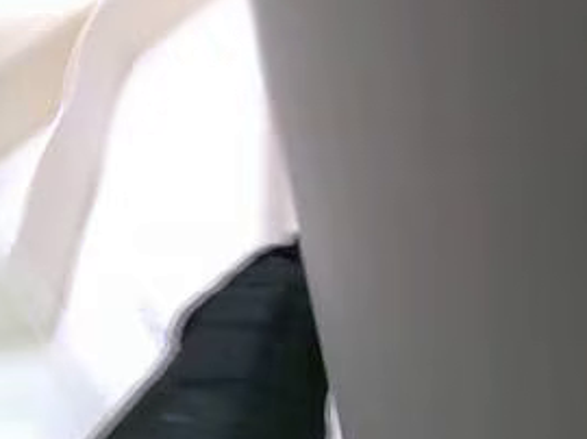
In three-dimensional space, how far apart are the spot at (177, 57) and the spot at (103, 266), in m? The distance is about 0.113 m.
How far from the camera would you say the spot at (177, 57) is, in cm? Somewhere near 36.3 cm.
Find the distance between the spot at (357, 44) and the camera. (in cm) Around 4.4 cm.
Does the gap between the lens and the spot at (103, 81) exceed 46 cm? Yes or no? No
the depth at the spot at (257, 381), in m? Close to 0.070 m.
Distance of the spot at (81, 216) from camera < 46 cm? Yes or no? Yes
